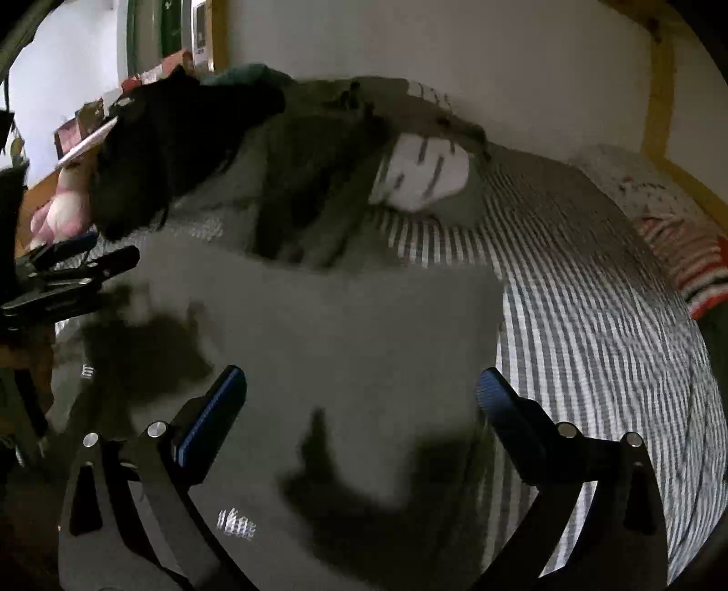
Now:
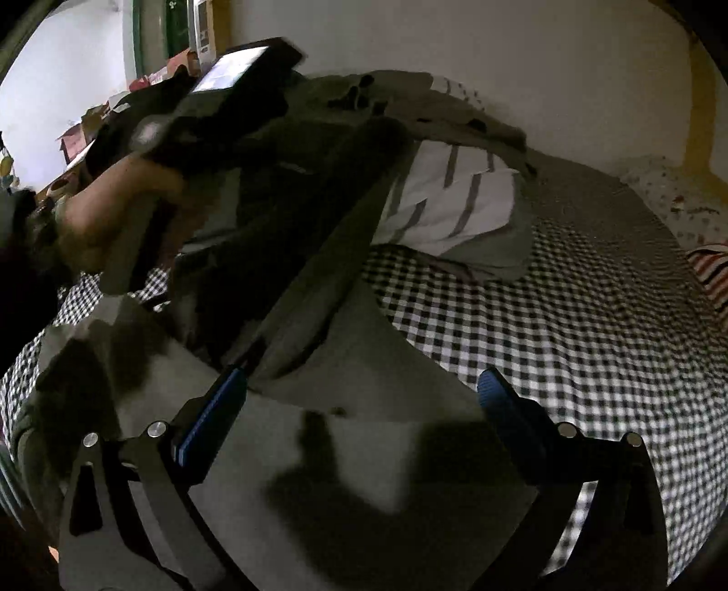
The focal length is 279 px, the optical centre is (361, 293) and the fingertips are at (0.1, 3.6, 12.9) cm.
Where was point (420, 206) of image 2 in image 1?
[400, 178]
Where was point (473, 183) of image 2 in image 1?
[439, 163]
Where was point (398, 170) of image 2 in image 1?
[384, 151]
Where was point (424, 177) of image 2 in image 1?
[403, 157]
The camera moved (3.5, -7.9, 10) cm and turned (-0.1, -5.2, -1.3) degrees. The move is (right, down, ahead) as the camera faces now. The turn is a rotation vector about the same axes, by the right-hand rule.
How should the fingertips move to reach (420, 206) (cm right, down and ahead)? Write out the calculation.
In image 1: (400, 178)
Lens distortion: too large to triangulate
Depth ~ 28.8 cm
Right of the camera ~ 6.4 cm
Down from the camera ~ -9.5 cm
Offset = (right, down, depth) - fingertips = (6.4, -9.5, 28.8) - (0.1, 3.6, 12.9) = (6.3, -13.1, 15.9) cm
Would the fingertips close on that exact spot? no
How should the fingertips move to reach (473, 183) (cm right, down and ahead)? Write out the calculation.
In image 1: (439, 163)
Lens distortion: too large to triangulate
Depth ~ 26.6 cm
Right of the camera ~ 12.1 cm
Down from the camera ~ -11.9 cm
Offset = (right, down, depth) - fingertips = (12.1, -11.9, 26.6) - (0.1, 3.6, 12.9) = (12.0, -15.5, 13.7) cm
Would the fingertips close on that exact spot? no
